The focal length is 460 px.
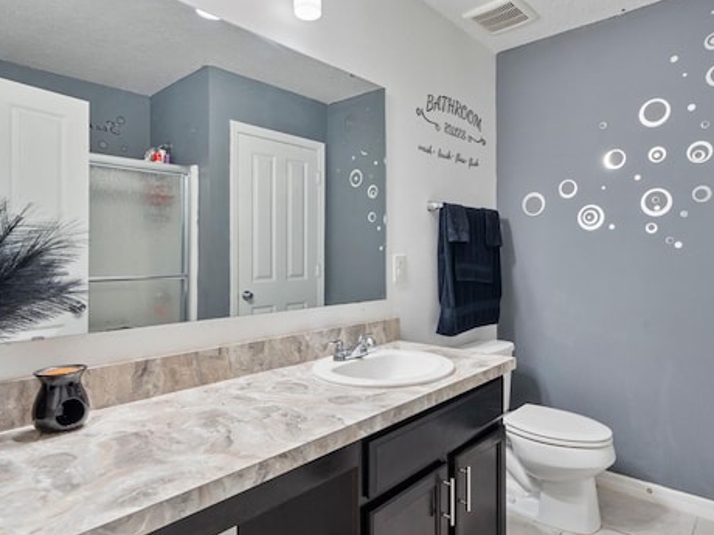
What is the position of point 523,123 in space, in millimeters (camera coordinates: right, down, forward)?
(928, -798, 2493)

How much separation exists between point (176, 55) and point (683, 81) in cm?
206

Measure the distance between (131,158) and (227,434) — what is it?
0.73m

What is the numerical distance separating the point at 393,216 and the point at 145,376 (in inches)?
44.4

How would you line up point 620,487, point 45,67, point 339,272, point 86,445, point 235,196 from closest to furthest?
point 86,445, point 45,67, point 235,196, point 339,272, point 620,487

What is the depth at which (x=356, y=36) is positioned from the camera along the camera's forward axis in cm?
182

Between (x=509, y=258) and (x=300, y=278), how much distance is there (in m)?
1.41

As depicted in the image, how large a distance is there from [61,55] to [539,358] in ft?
7.62

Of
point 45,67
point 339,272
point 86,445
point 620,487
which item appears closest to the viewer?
point 86,445

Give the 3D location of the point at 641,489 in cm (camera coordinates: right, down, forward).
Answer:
(136, 106, 206)

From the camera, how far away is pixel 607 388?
2.18m

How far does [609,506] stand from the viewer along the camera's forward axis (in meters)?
2.02

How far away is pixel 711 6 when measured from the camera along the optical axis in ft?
6.18

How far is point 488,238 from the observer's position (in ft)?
7.69

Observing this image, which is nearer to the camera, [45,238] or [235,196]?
[45,238]

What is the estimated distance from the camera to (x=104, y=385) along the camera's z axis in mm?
1148

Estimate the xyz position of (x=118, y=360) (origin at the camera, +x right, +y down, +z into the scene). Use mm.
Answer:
(-585, 232, 1210)

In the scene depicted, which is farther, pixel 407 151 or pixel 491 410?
pixel 407 151

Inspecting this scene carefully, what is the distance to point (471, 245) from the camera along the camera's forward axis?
2.24 metres

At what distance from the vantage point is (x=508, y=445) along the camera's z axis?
6.86 feet

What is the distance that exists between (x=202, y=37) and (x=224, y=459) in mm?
1151

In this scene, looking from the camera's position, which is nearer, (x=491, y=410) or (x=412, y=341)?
(x=491, y=410)

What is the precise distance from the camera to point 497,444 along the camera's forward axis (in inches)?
58.7
